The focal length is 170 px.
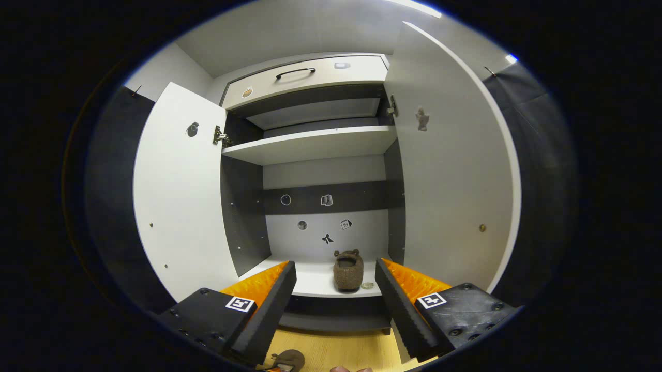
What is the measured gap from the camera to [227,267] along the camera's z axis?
34.6cm

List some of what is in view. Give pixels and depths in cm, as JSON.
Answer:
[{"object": "shoe cabinet", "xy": [310, 144], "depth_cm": 44.0}]

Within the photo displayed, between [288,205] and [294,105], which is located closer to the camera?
[294,105]

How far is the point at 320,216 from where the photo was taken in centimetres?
64.0

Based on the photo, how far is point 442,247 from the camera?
0.579 ft

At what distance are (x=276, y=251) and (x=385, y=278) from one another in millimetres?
660

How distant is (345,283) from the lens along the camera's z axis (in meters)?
0.355

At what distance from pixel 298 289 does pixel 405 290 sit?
0.400 meters

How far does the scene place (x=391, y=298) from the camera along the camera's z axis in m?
0.084

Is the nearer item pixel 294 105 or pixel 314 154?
pixel 294 105

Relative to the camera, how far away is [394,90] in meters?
0.282

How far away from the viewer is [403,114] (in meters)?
0.275

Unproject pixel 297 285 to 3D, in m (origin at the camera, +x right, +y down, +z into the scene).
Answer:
(-0.100, 0.310, 0.395)

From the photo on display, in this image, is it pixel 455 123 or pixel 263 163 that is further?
pixel 263 163

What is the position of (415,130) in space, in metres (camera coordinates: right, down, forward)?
(0.142, -0.115, 0.241)

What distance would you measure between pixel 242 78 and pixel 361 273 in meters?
0.789

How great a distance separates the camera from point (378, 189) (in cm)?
62.1

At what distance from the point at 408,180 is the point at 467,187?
0.179 metres
